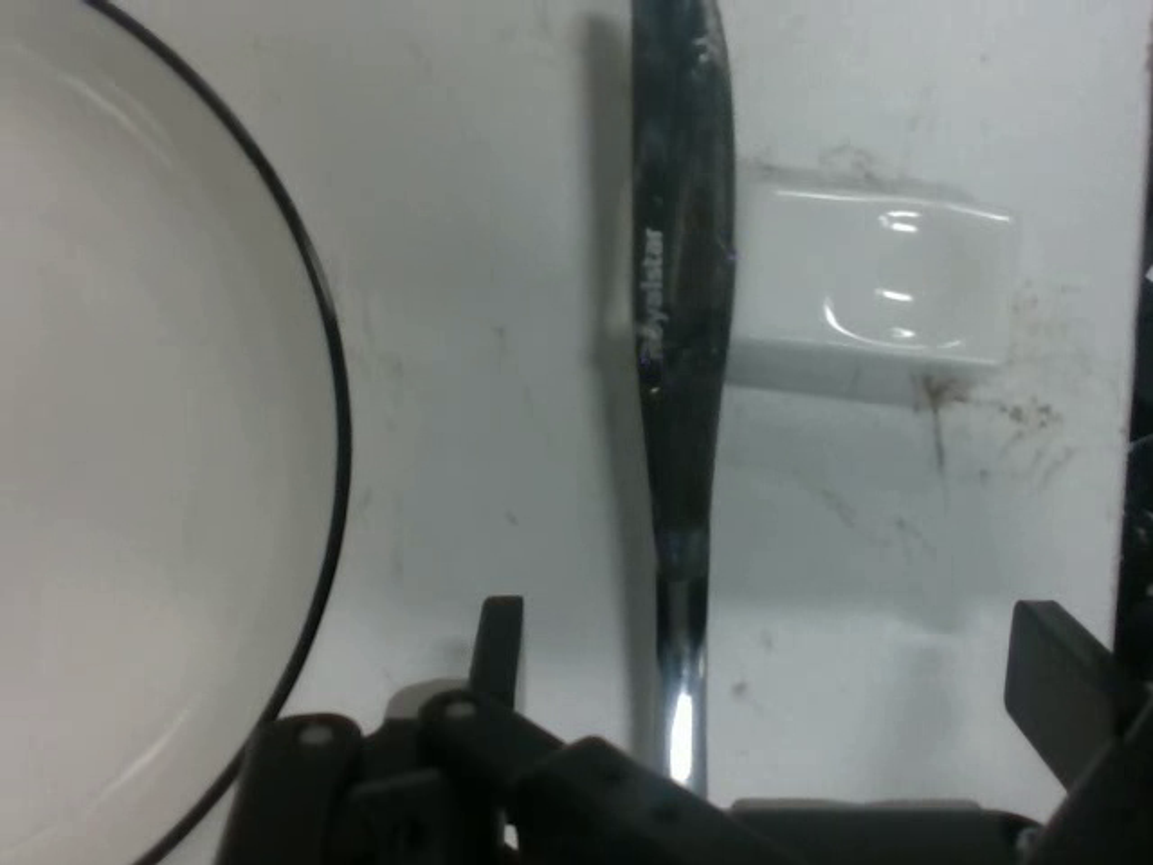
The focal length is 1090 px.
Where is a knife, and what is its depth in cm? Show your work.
Position in the image: (683, 361)
Endpoints: (640, 398), (721, 397)
Apparent size = sqrt((721 - 640)^2 + (398 - 397)^2) = 81 px
True size ≈ 1.6 cm
Depth = focal length * true size / apparent size = 1090 * 1.6 / 81 = 21.5 cm
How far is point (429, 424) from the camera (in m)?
0.22
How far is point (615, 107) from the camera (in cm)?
22.6
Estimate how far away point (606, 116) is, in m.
0.23
